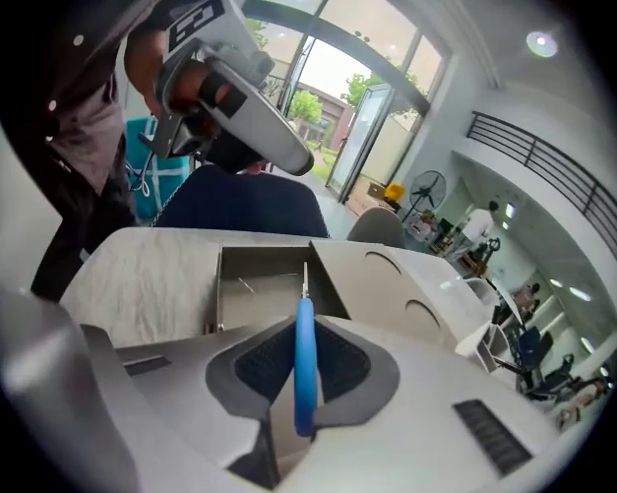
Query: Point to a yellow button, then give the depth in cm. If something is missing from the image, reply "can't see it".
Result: can't see it
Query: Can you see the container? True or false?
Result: true
